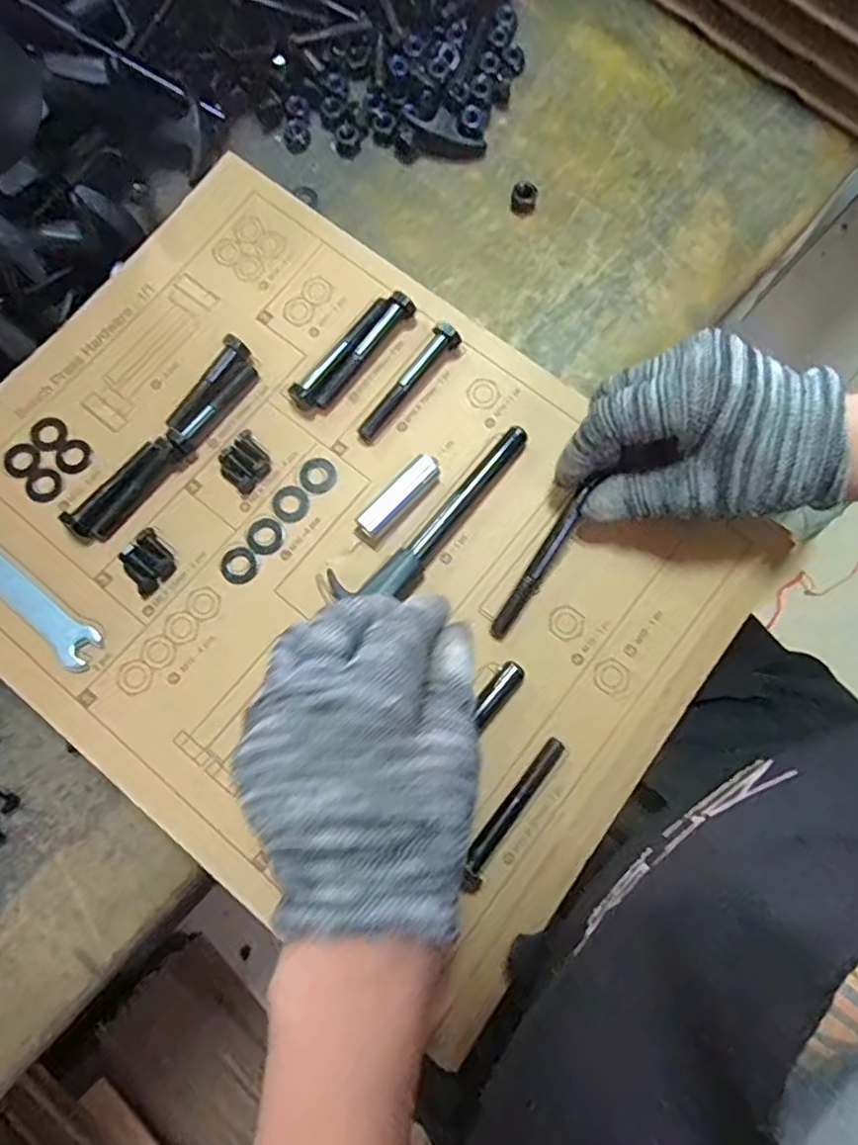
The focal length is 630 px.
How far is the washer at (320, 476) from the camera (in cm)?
33.7
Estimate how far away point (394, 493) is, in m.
0.320
